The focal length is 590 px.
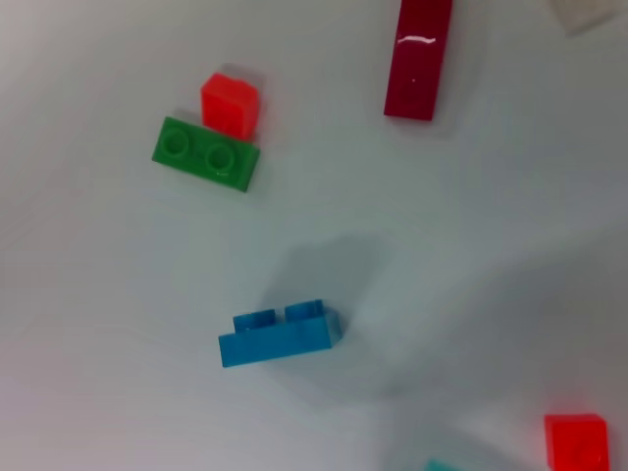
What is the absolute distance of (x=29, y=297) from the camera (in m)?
0.208

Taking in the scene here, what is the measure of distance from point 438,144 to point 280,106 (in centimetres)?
5.4

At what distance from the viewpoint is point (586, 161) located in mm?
186

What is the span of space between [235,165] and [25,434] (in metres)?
0.118

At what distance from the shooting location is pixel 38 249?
0.684ft

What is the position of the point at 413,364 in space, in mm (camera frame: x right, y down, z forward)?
(30, 40, 190)

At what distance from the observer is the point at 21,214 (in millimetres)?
210

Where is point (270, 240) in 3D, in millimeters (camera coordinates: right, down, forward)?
(-17, 1, 198)

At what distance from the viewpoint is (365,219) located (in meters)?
0.194

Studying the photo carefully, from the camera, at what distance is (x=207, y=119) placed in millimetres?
194

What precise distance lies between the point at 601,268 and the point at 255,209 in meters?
0.111

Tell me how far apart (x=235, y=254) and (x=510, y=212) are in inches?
3.54

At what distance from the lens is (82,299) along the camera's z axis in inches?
8.09

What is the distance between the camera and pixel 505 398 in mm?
186

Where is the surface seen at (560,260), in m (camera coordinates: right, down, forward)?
(0.074, 0.007, 0.185)

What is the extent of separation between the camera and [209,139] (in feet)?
0.631

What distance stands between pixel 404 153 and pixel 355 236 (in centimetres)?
3.1

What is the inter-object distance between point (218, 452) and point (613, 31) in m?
0.183
